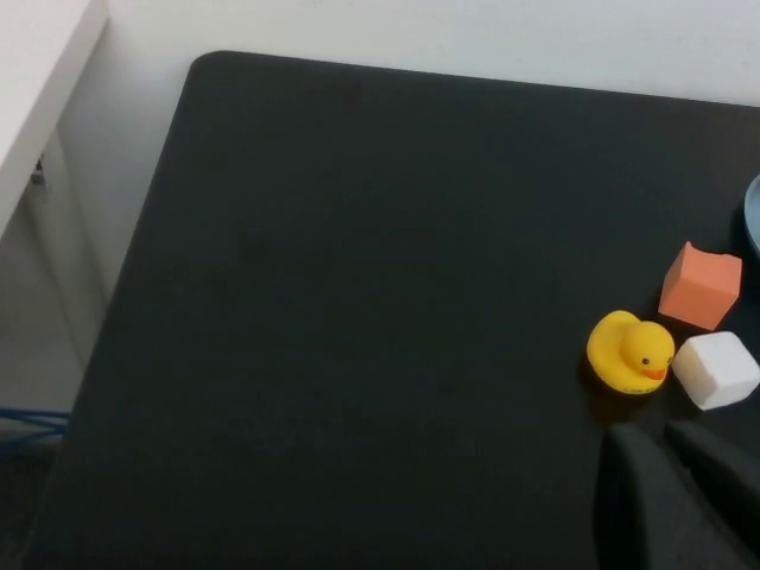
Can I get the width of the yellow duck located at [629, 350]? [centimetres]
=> 4.8 cm
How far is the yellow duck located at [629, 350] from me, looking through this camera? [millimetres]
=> 427 mm
